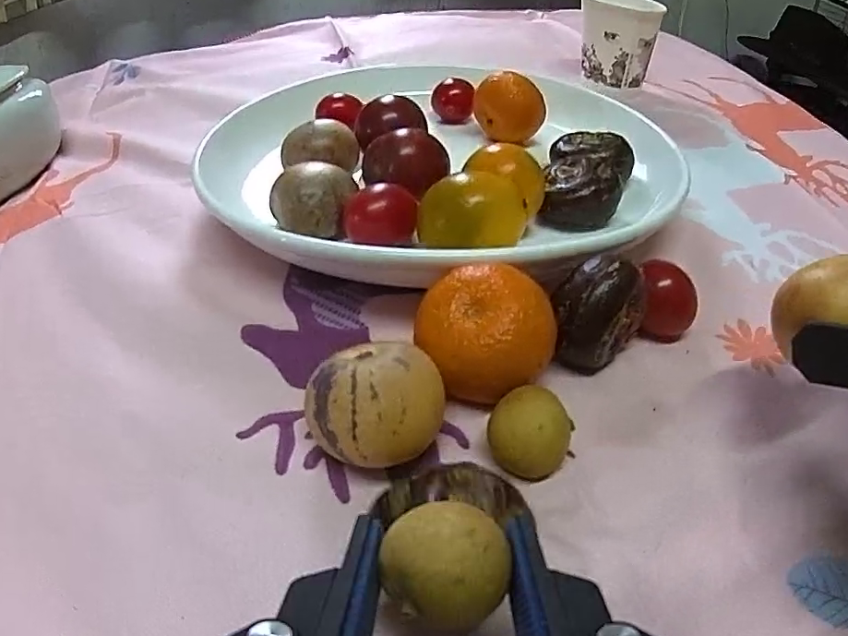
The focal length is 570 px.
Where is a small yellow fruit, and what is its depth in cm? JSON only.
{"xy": [530, 433], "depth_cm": 16.2}
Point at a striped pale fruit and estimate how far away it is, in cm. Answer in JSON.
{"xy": [375, 405], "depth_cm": 15.3}
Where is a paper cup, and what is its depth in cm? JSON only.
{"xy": [619, 41], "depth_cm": 36.8}
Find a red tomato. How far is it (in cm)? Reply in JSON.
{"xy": [668, 299], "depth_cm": 20.6}
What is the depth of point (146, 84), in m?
0.419
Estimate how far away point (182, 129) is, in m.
0.347
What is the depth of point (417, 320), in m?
0.181
